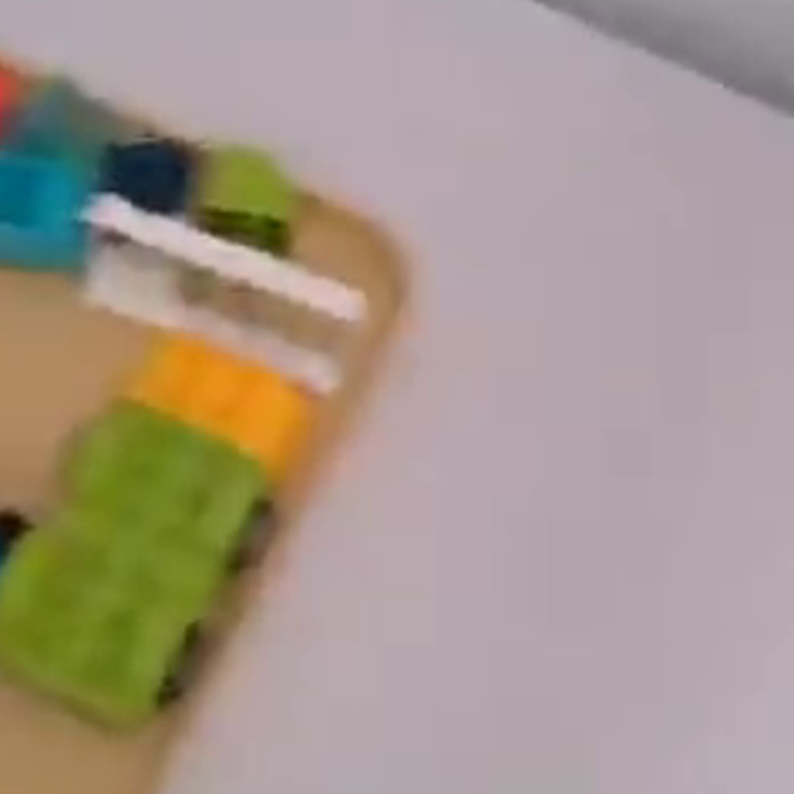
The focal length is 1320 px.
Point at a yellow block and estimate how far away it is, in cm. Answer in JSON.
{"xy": [206, 388], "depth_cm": 43.4}
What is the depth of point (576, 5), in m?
0.61
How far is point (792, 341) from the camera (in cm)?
50.6
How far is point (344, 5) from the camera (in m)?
0.57
